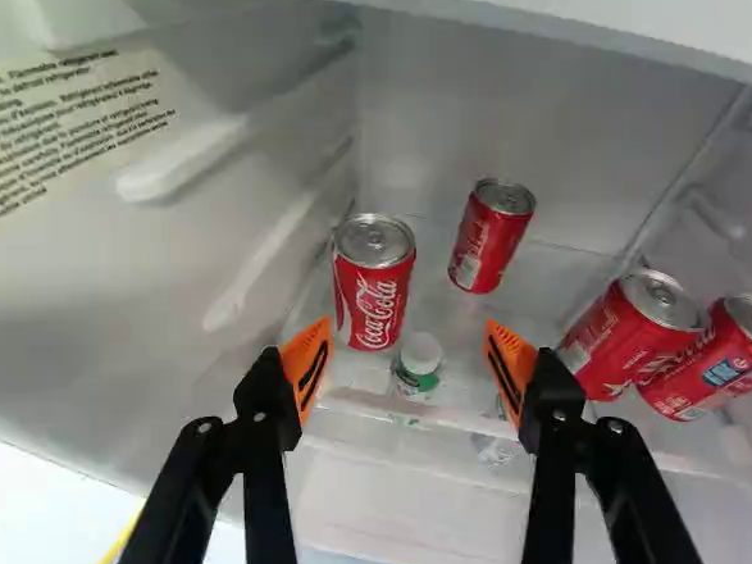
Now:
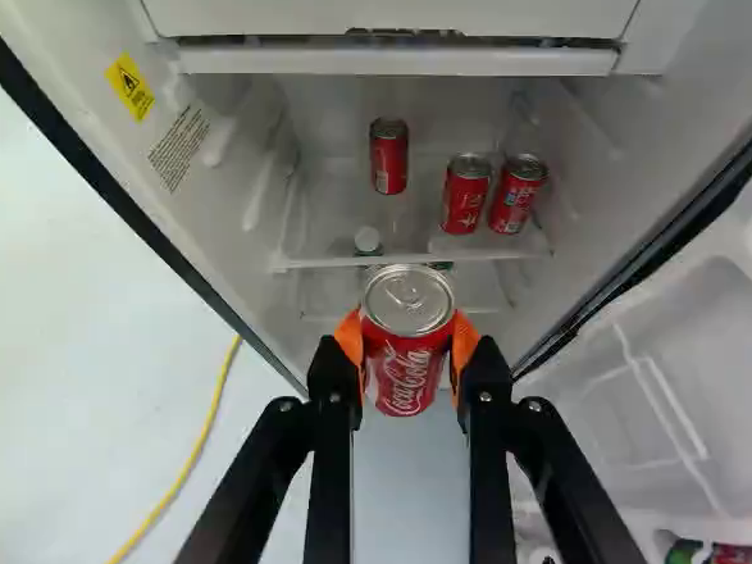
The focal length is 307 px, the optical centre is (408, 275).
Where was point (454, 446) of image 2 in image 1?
out of view
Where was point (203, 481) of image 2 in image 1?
out of view
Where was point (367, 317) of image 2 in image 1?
moved
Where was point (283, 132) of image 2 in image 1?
[341, 170]
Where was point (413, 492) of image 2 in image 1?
out of view
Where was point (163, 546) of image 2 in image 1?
out of view
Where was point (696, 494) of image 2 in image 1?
out of view
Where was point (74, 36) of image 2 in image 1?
out of view
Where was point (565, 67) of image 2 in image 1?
out of view
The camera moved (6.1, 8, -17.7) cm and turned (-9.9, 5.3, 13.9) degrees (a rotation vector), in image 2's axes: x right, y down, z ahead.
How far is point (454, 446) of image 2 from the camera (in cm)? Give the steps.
Same point in image 1: out of view, so can't triangulate
Estimated depth: about 65.3 cm
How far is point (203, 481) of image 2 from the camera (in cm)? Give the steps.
Same point in image 1: out of view, so can't triangulate
Estimated depth: about 59.9 cm
